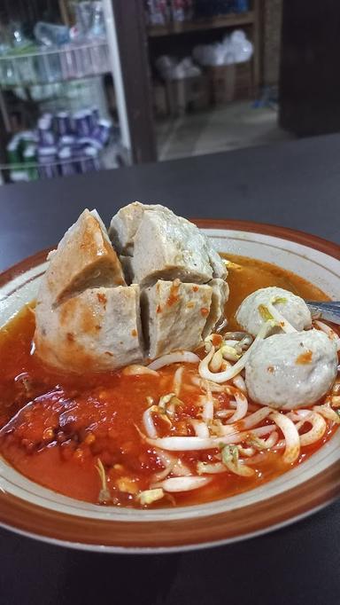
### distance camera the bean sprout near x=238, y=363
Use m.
0.333 m

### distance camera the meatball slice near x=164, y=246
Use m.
0.341 m

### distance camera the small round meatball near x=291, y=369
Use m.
0.307 m

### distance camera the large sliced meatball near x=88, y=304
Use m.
0.333 m

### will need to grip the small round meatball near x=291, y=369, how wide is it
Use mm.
37 mm

